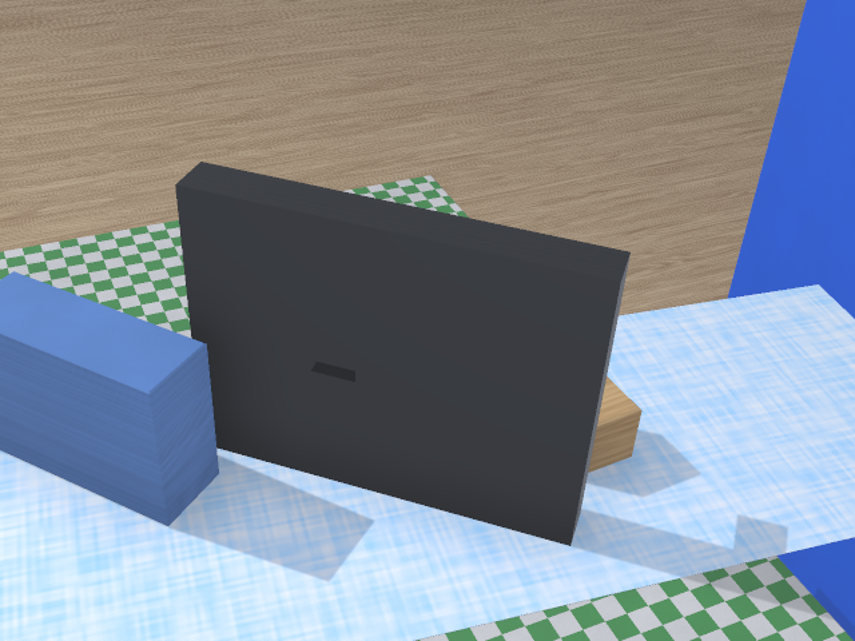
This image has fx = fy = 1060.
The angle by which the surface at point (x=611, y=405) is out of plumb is 90°.
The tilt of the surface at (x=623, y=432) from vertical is 0°.
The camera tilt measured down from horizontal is 36°.
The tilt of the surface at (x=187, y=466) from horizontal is 90°.
